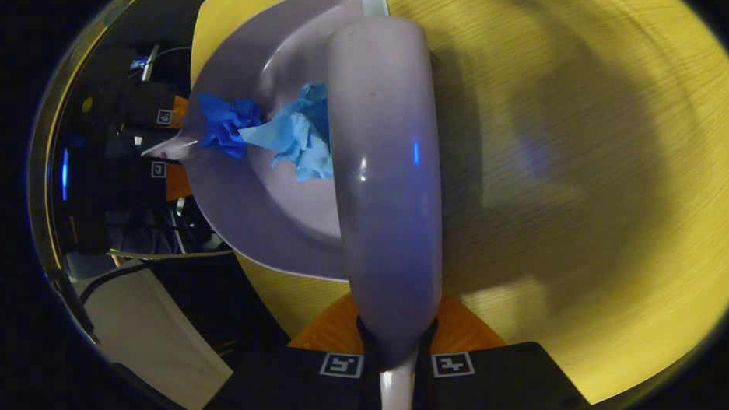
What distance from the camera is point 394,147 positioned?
78mm

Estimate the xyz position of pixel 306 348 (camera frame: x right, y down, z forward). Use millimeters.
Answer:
(-23, 61, 82)

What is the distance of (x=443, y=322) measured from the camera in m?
0.10

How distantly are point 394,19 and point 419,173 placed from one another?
6.7cm

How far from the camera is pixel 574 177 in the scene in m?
0.09

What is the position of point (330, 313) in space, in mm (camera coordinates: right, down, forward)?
(-16, 56, 107)

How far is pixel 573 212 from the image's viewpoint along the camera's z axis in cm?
9.5

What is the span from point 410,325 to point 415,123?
0.283 feet

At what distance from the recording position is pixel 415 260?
3.40 inches

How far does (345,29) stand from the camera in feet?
0.24

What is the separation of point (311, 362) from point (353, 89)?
4.06 inches

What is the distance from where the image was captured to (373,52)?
72mm

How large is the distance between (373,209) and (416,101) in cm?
4.3

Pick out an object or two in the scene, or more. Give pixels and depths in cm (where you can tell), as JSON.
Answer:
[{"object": "dustpan", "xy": [258, 215]}, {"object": "broom", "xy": [387, 169], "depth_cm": 8.0}, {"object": "yellow desktop", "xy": [593, 138]}]

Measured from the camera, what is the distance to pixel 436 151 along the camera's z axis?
0.08 m

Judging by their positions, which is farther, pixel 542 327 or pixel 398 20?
pixel 542 327

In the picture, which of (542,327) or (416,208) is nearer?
(416,208)
